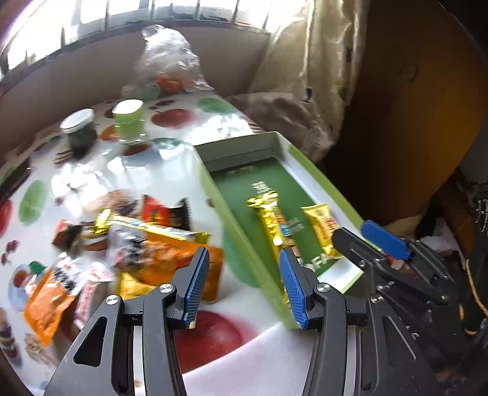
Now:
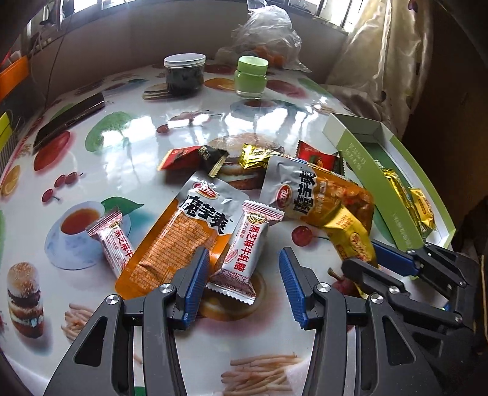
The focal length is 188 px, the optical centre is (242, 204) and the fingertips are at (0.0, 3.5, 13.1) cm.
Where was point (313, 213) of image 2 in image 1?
[143, 275]
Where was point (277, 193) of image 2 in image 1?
[115, 258]
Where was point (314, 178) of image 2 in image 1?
[142, 243]
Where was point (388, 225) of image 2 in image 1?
[252, 273]
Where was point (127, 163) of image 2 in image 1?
[40, 232]
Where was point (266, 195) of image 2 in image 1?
[109, 258]
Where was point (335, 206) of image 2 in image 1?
[161, 267]
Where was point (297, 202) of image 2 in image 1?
[128, 265]
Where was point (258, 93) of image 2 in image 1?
[137, 137]
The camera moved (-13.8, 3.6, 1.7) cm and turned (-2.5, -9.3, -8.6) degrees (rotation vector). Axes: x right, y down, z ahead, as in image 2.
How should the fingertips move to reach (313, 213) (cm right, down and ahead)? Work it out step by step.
Same point in image 1: (143, 275)
Lens distortion: too large to triangulate
Estimated depth ≈ 15.4 cm
Right of the camera ≈ 6.2 cm
Down from the camera ≈ 0.8 cm
Offset = (right, down, depth) − fingertips = (6.2, 0.8, 15.4) − (0.0, 3.5, 13.1) = (6.2, -2.7, 2.3) cm
Between the fingers? no
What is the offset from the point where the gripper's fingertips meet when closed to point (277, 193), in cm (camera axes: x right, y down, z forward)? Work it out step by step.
Same point in image 1: (115, 258)
Lens distortion: too large to triangulate
Estimated depth ≈ 15.5 cm
Right of the camera = (x − centre x) × depth / focal length = (277 − 242) × 15.5 / 188 = 2.9 cm
Down from the camera = (y − centre y) × depth / focal length = (193 − 204) × 15.5 / 188 = -0.9 cm
Offset = (right, down, depth) − fingertips = (2.9, -0.9, 15.5) − (0.0, 3.5, 13.1) = (2.9, -4.4, 2.4) cm
Between the fingers? no
